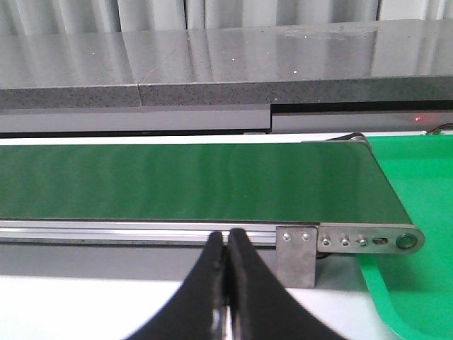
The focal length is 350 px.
Horizontally, the green tray at (411, 286) is offset from the gripper to the right.
For alignment with the metal bracket at (296, 240), the direction of travel is right.
The green tray at (411, 286) sits 12 inches from the camera.
The approach-axis offset between the TCP and the metal bracket at (296, 240) is 6 inches.
Viewed through the wrist-mounted camera, the green tray at (411, 286) is displaced vertically from the gripper's boresight by 5 inches down.
